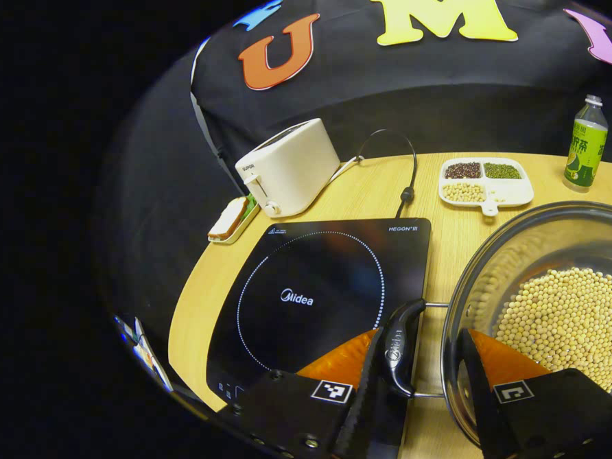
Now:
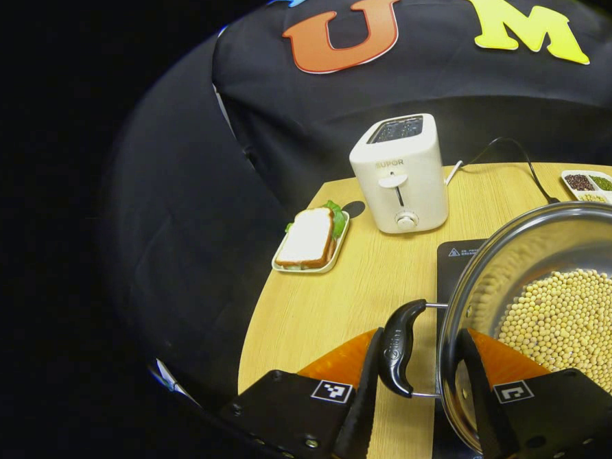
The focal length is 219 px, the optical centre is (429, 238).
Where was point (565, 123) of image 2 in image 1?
[481, 109]
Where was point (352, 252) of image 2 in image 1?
[252, 230]
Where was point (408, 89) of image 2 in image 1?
[321, 96]
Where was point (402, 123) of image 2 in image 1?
[287, 131]
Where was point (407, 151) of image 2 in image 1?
[257, 157]
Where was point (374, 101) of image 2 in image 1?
[298, 109]
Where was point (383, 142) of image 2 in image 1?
[258, 150]
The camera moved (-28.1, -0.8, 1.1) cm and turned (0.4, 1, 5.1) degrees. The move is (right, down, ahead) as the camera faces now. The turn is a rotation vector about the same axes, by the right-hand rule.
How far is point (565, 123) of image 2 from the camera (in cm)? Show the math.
Same point in image 1: (481, 109)
Lens distortion: too large to triangulate
Depth ≈ 43.2 cm
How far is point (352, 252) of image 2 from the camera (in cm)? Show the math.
Same point in image 1: (252, 230)
Lens distortion: too large to triangulate
Depth ≈ 35.3 cm
